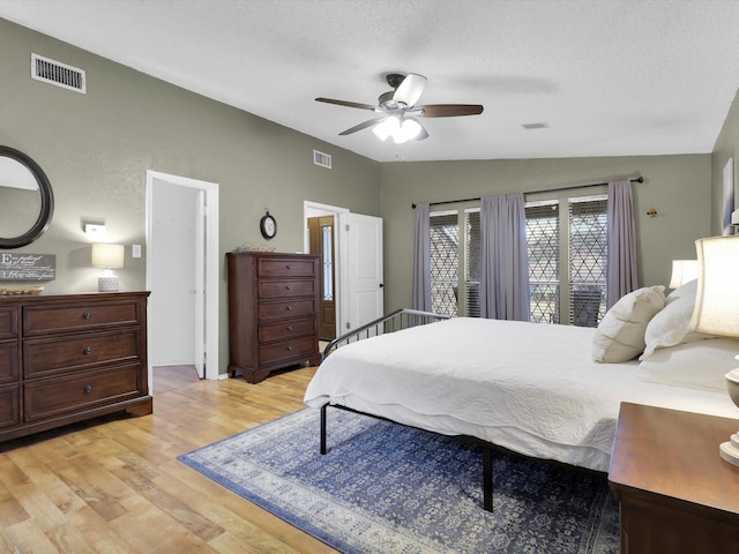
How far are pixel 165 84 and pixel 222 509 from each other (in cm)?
358

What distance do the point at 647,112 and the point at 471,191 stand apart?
2.52 m

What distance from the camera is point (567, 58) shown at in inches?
100

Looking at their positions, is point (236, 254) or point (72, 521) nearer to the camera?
point (72, 521)

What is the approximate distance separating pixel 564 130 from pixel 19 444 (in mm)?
5084

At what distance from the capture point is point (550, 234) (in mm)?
5180

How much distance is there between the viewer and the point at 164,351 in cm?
489

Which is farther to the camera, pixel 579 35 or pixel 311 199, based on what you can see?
pixel 311 199

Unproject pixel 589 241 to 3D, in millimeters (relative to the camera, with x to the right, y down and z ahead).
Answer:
(2620, -420, 4914)

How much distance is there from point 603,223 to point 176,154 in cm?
468

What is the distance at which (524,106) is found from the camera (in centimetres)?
349

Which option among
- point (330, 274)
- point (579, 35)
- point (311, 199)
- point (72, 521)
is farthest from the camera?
point (330, 274)

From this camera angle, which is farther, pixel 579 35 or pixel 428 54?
pixel 428 54

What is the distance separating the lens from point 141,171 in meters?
3.61

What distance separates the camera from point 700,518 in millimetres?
865

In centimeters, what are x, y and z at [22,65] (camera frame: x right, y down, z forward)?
(-248, -151, 295)

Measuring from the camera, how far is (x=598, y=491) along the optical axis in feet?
6.71

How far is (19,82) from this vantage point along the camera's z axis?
2936mm

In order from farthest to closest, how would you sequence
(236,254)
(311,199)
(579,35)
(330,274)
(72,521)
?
(330,274) > (311,199) > (236,254) > (579,35) > (72,521)

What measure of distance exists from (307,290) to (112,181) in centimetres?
212

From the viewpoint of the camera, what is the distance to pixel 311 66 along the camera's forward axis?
315 cm

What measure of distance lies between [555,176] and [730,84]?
95.1 inches

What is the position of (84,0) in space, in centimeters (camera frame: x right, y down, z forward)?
(-176, -171, 255)
